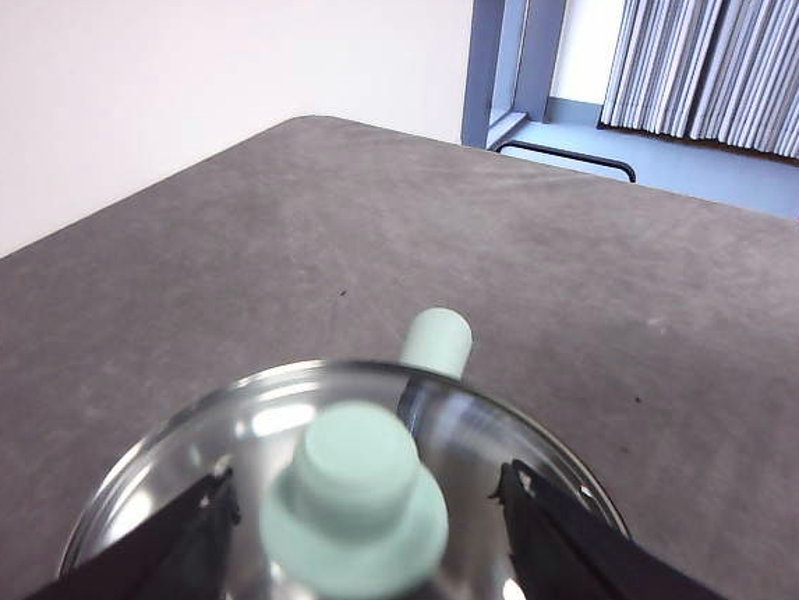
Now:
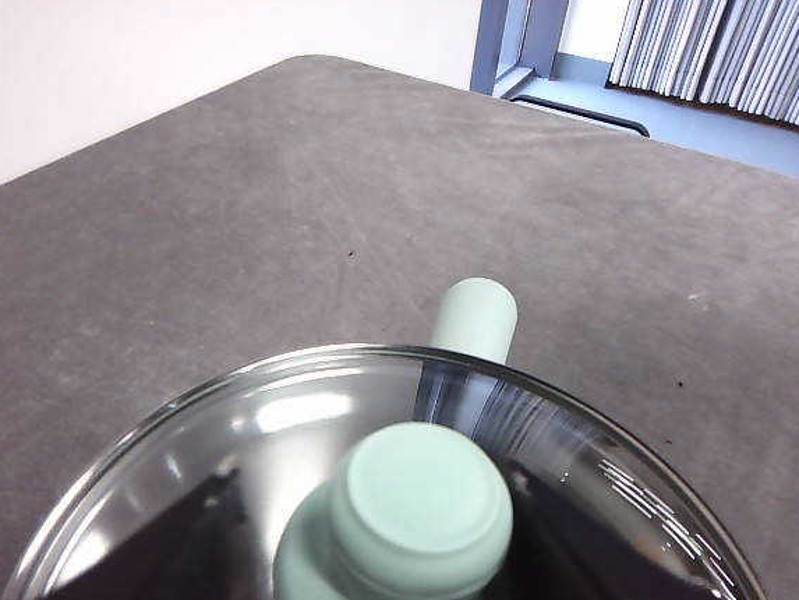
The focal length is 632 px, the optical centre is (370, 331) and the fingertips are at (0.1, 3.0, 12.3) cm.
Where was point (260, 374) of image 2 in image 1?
[252, 388]
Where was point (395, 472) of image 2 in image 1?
[340, 438]
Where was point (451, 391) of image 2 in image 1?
[403, 398]
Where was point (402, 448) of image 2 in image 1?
[342, 420]
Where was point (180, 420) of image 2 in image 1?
[185, 428]
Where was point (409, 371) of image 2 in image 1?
[369, 383]
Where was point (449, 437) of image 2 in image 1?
[374, 410]
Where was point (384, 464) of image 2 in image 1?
[330, 431]
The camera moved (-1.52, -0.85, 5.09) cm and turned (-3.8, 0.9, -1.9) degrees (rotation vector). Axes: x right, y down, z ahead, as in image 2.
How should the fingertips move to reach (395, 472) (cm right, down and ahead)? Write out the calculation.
Match in image 1: (340, 438)
Lens distortion: small
With the camera's turn undone = (340, 438) rotated by (3.8, -0.9, 1.9) degrees = (328, 394)
Parallax in y = 394 − 472 = -78 px
Pixels from centre = 394 − 331 = 63 px
Depth = (focal length × move down − pixels from centre × move ahead) ÷ parallax = (632 × (-0.85) − 63 × 5.09) ÷ (-78) = (-537.2 − 320.67) ÷ (-78) = -857.87 ÷ (-78) = 11.0 cm
Right of the camera = (x − centre x) × depth ÷ focal length = (395 − 370) × 11.0 ÷ 632 = 0.4 cm
Down from the camera = (y − centre y) × depth ÷ focal length = (472 − 331) × 11.0 ÷ 632 = 2.5 cm
Offset = (right, down, depth) − fingertips = (0.4, 2.5, 11.0) − (0.1, 3.0, 12.3) = (0.3, -0.5, -1.3) cm
Between the fingers? yes
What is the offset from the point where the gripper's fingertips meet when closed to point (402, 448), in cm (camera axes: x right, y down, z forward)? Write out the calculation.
Match in image 1: (342, 420)
Lens distortion: small
With the camera's turn undone = (342, 420) rotated by (3.8, -0.9, 1.9) degrees = (330, 377)
Parallax in x = 330 − 402 = -72 px
Pixels from centre = 330 − 370 = -40 px
Depth = (focal length × move right − pixels from centre × move ahead) ÷ parallax = (632 × (-1.52) − (-40) × 5.09) ÷ (-72) = (-960.64 − (-203.6)) ÷ (-72) = -757.04 ÷ (-72) = 10.5 cm
Right of the camera = (x − centre x) × depth ÷ focal length = (402 − 370) × 10.5 ÷ 632 = 0.5 cm
Down from the camera = (y − centre y) × depth ÷ focal length = (448 − 331) × 10.5 ÷ 632 = 1.9 cm
Offset = (right, down, depth) − fingertips = (0.5, 1.9, 10.5) − (0.1, 3.0, 12.3) = (0.4, -1.1, -1.8) cm
Between the fingers? maybe
